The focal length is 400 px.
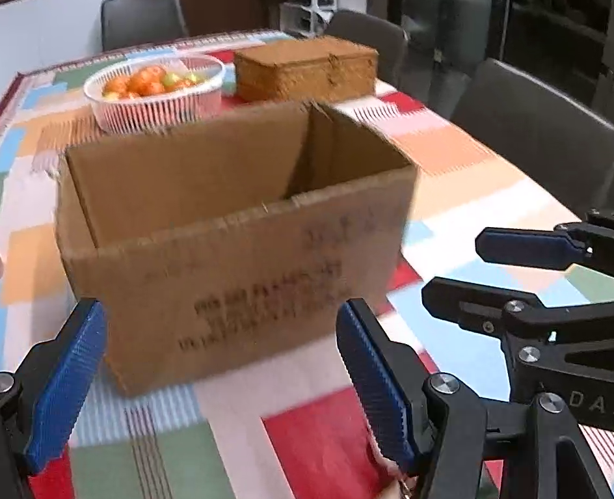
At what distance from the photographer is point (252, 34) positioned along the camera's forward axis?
1.134m

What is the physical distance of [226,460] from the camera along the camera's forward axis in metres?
0.252

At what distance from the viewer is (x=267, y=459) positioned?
0.841 feet

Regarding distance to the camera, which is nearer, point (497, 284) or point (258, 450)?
point (258, 450)

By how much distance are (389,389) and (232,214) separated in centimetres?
31.7

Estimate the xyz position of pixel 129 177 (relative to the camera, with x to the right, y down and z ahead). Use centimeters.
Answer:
(-14.6, -5.9, 30.5)

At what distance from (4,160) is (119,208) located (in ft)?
1.321

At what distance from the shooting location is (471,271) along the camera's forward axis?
0.407 metres

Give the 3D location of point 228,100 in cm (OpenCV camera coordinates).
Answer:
(-14.2, -28.0, 70.7)

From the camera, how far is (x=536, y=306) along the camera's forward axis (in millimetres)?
112

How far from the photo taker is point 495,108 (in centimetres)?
70.0

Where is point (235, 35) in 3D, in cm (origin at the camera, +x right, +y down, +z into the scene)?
(-20.9, -68.4, 113.8)

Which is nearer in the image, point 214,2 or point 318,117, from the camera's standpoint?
point 318,117

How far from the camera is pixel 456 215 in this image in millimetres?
478

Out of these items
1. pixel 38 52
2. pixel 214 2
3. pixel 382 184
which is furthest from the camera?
pixel 214 2

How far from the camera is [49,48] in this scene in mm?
1467

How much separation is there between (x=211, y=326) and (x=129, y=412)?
4.14 inches

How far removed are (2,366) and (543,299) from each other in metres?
0.535

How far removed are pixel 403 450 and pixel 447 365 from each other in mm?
276

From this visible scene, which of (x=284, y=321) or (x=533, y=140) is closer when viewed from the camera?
(x=284, y=321)

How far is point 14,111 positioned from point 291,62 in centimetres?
63.5

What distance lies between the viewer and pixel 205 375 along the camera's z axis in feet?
0.954

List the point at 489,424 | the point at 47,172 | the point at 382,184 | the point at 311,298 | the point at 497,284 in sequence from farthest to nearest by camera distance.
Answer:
the point at 47,172 > the point at 497,284 > the point at 311,298 > the point at 382,184 > the point at 489,424
